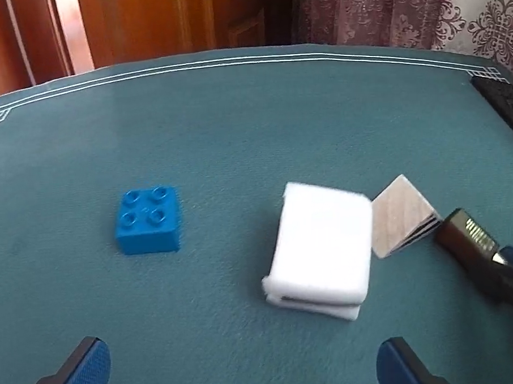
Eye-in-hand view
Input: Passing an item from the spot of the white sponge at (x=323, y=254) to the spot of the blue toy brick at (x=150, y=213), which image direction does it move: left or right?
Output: Left
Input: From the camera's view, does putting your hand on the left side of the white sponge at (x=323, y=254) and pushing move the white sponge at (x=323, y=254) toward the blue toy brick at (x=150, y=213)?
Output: No
